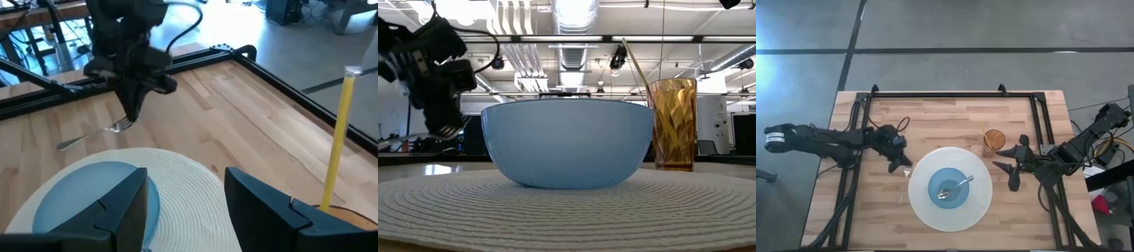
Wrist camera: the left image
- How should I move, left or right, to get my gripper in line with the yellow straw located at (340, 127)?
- Right, as far as I can tell.
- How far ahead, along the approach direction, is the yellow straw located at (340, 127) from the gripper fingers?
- Roughly 88 millimeters.
